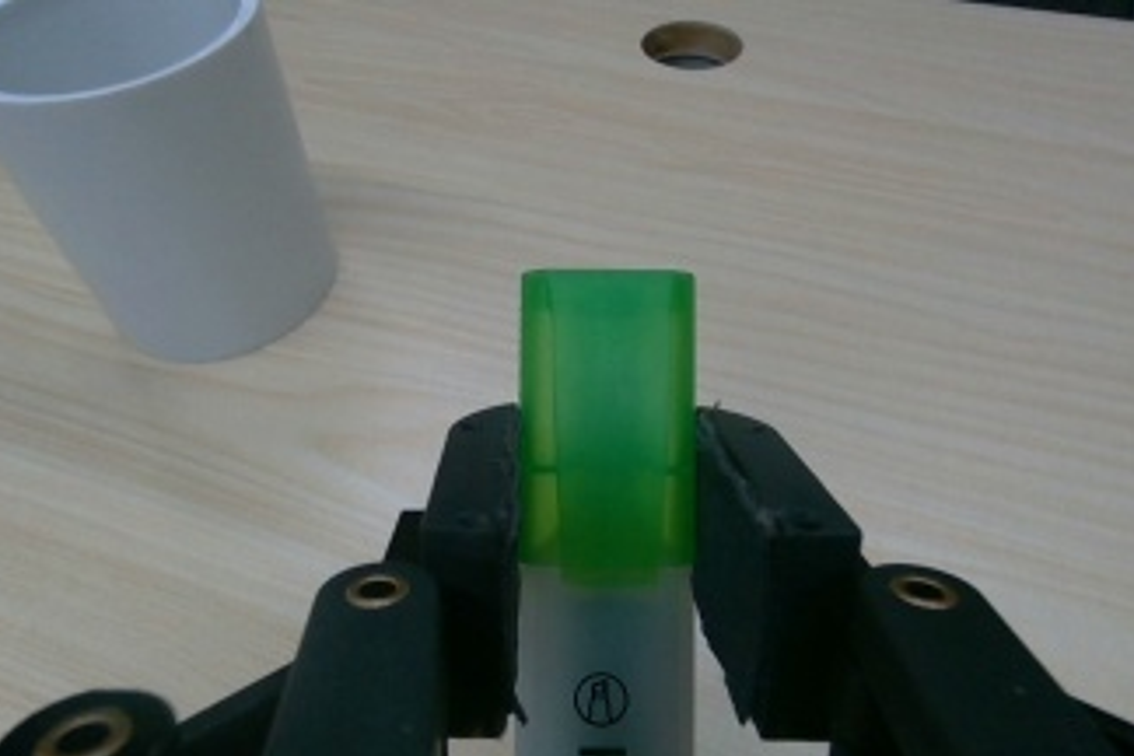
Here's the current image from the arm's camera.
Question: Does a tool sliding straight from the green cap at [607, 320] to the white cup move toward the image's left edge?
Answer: Yes.

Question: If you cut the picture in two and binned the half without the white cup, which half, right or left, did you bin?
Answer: Right.

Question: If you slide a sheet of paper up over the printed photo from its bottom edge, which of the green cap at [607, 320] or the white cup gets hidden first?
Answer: The green cap.

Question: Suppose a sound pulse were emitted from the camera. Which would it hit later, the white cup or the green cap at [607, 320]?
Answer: The white cup.

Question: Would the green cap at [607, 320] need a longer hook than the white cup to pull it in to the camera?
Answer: No.

